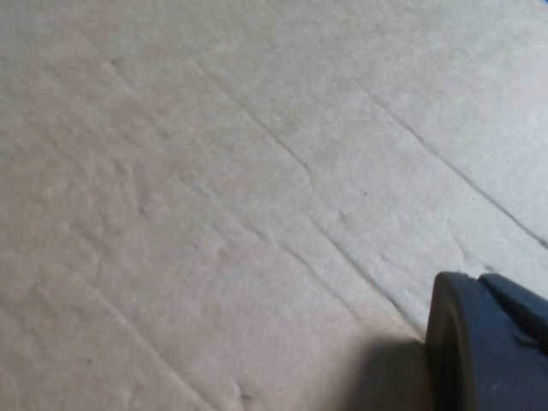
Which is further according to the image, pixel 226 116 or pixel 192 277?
pixel 226 116

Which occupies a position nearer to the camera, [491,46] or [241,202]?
[241,202]

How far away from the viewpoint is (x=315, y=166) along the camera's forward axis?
17.1 cm

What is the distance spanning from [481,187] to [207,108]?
4.09 inches

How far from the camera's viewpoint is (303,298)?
14.0 centimetres

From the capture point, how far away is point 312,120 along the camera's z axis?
18.5 cm

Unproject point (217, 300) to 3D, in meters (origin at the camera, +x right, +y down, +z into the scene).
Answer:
(-0.013, 0.022, 0.131)

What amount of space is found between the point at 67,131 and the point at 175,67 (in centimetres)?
4.7

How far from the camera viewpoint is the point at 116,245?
13.0 cm

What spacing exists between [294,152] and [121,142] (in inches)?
2.18

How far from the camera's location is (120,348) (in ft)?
0.384

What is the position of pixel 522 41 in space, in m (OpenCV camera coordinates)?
(0.131, -0.088, 0.271)

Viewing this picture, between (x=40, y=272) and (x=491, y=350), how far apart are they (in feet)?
0.315

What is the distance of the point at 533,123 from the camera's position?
0.229m

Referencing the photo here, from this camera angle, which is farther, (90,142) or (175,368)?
(90,142)

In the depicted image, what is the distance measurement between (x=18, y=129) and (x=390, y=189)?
0.379 ft

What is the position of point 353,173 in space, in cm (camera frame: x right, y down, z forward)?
(2.9, -1.3, 17.6)

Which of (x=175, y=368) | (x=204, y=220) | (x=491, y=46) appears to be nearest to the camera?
(x=175, y=368)

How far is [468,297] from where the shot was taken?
10.6 centimetres

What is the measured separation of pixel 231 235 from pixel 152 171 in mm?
29

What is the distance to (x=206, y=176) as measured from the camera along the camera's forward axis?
0.153m

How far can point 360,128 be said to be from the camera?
0.191 metres

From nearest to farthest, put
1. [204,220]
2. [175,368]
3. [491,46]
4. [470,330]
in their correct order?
[470,330] → [175,368] → [204,220] → [491,46]
